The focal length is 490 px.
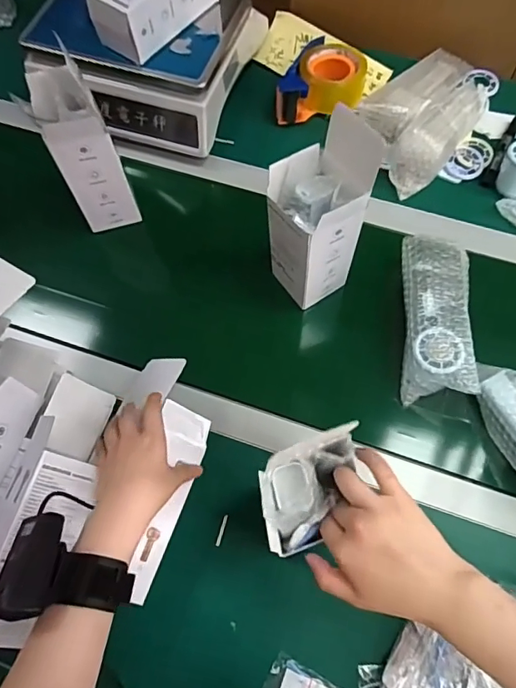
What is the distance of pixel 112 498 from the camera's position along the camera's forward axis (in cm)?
40.5

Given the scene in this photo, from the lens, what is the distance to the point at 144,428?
0.462 metres

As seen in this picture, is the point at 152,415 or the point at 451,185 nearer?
the point at 152,415

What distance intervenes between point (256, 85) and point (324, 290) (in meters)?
0.374

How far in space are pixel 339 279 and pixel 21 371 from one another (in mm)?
400

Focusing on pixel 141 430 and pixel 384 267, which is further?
pixel 384 267

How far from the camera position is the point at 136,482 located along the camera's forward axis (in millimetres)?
413

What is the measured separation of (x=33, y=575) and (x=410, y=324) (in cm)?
45.1

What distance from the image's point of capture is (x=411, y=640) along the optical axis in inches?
18.58

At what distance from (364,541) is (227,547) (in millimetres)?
243

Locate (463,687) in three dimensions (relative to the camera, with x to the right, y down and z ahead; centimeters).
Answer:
(18.9, 31.6, 43.9)

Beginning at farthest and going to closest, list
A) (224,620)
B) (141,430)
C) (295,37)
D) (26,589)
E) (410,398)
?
(295,37) → (410,398) → (224,620) → (141,430) → (26,589)

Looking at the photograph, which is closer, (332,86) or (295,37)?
(332,86)

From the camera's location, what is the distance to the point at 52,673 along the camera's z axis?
12.80 inches

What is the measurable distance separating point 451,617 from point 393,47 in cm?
83.2

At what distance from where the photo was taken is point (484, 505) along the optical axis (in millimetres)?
565

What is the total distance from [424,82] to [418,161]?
0.529ft

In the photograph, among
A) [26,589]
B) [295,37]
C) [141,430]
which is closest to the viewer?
[26,589]

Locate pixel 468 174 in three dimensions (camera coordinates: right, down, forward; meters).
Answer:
(0.307, -0.246, 0.708)

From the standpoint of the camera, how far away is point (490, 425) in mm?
560

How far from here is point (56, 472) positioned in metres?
0.454

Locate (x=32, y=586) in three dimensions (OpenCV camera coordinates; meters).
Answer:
(-0.156, 0.169, 0.342)

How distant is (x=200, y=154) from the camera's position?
716mm
